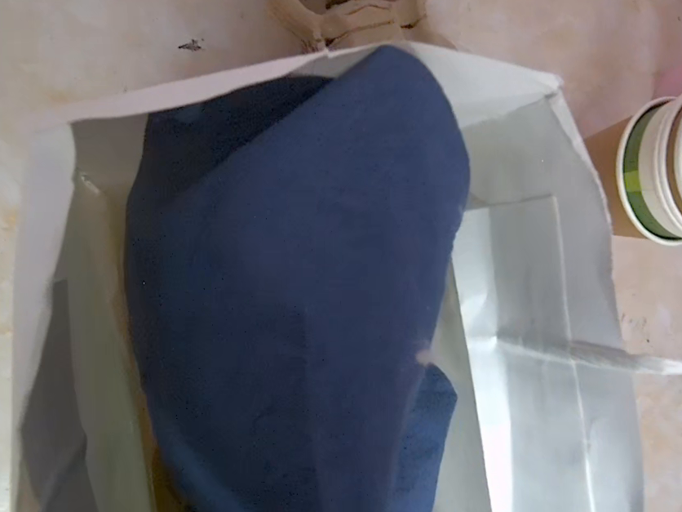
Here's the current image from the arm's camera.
camera depth of the point at column 564, row 194: 13 centimetres.
camera depth of the point at column 656, row 437: 46 centimetres.
camera depth of the point at column 98, row 11: 34 centimetres.
